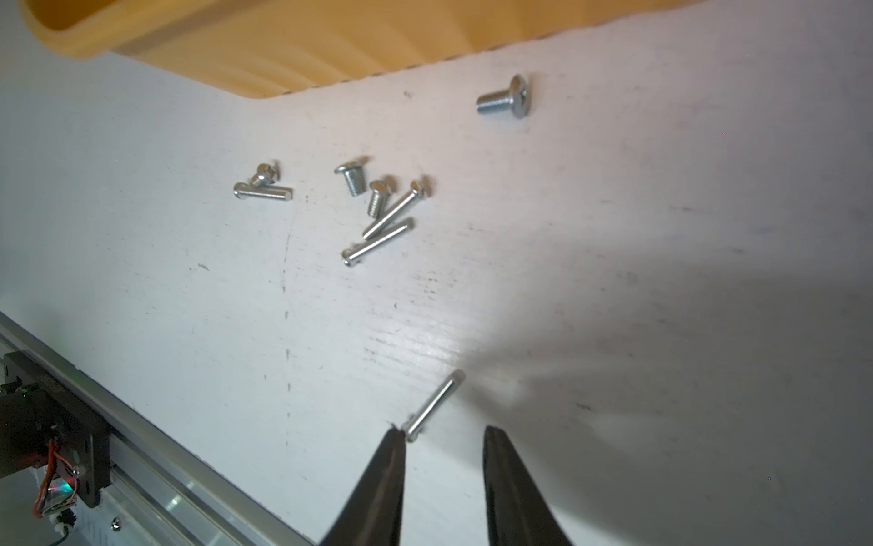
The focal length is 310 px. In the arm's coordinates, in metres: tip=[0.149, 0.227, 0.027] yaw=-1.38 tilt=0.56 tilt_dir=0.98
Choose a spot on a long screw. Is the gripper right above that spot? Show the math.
Long screw: pixel (433, 405)
Where the gripper would land: (465, 407)
Gap right in the image: about -0.014 m
Gap up in the image: about -0.001 m
Image right, in the arm's axes = (cos(yaw), sin(yaw)) = (cos(-1.38), sin(-1.38)) = (0.190, -0.982)
Image up, in the arm's axes = (-sin(yaw), cos(yaw)) = (0.982, 0.190)
Move = gap right * image right + gap up * image up = -0.014 * (0.190, -0.982) + (-0.001) * (0.982, 0.190) = (-0.004, 0.014) m
Goal = tip + move = (0.149, 0.227) + (-0.004, 0.014) = (0.145, 0.241) m
Length of the move = sqrt((-0.004)^2 + 0.014^2) = 0.015 m
Lined up (within 0.02 m)? 0.015 < 0.02, so yes
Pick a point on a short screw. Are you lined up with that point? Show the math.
Short screw: pixel (505, 97)
Where the gripper would land: (465, 407)
Gap right in the image: about 0.015 m
Gap up in the image: about 0.103 m
Image right, in the arm's axes = (cos(yaw), sin(yaw)) = (cos(-1.38), sin(-1.38)) = (0.190, -0.982)
Image up, in the arm's axes = (-sin(yaw), cos(yaw)) = (0.982, 0.190)
Move = gap right * image right + gap up * image up = 0.015 * (0.190, -0.982) + 0.103 * (0.982, 0.190) = (0.104, 0.005) m
Goal = tip + move = (0.149, 0.227) + (0.104, 0.005) = (0.253, 0.232) m
Length of the move = sqrt(0.104^2 + 0.005^2) = 0.104 m
Lined up (within 0.02 m)? 0.104 >= 0.02, so no
